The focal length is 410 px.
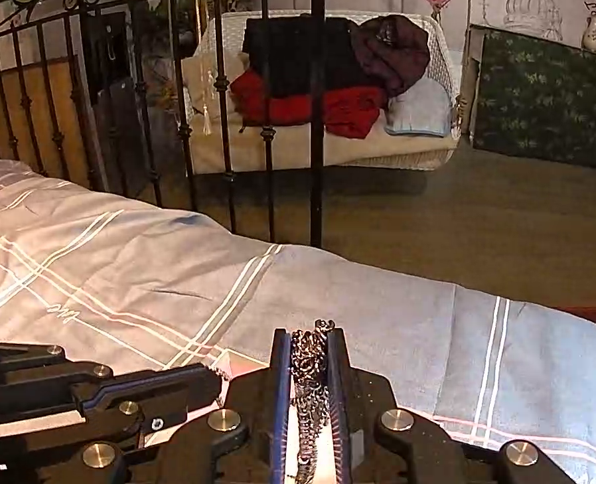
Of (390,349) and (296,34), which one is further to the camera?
(296,34)

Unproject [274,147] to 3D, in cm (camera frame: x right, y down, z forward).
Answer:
(-8.6, -34.1, 145.6)

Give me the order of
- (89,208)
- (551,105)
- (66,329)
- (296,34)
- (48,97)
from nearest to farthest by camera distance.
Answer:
1. (66,329)
2. (89,208)
3. (48,97)
4. (296,34)
5. (551,105)

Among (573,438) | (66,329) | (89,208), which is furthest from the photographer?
(89,208)

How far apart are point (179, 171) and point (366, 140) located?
865 millimetres

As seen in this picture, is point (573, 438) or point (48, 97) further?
point (48, 97)

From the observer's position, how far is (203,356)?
423 millimetres

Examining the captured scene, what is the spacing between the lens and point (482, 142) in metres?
2.186

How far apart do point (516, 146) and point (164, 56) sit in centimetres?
218.3

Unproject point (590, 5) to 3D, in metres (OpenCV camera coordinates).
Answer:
(1.967, -1.587, 1.875)

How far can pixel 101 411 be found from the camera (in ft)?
0.420

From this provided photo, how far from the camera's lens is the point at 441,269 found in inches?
54.10

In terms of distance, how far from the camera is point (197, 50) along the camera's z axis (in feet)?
5.502

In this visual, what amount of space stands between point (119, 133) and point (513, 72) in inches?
80.19

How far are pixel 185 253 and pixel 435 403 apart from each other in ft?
1.293

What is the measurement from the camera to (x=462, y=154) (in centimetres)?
219.2

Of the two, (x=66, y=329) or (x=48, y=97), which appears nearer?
(x=66, y=329)

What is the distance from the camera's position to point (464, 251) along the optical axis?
1.452 metres

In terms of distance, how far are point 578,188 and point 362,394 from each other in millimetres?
2362

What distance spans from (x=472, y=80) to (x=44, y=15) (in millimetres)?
2198

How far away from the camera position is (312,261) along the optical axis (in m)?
0.546

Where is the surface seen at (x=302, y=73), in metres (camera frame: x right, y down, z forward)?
(0.016, -0.665, 1.522)

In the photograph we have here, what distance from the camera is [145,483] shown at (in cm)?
6.4
